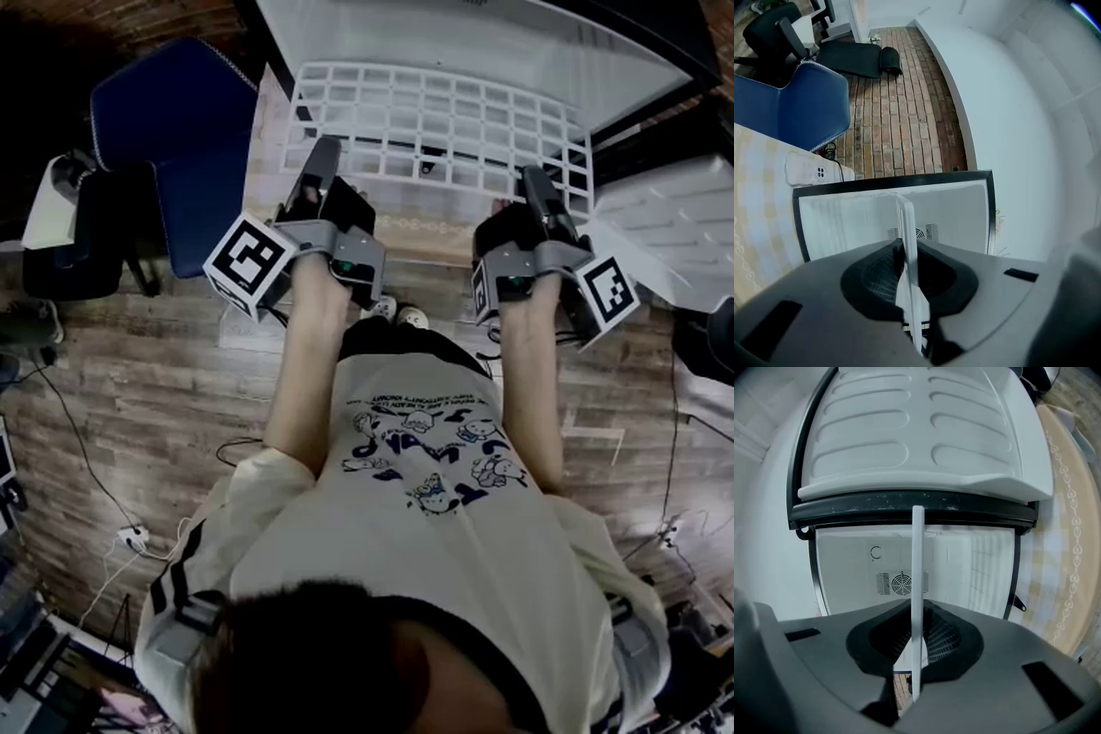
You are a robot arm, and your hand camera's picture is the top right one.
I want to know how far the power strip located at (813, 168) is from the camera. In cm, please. Approximately 26cm
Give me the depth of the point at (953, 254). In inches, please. Approximately 3in
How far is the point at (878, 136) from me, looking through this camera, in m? Approximately 0.63m
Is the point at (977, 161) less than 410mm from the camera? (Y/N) N
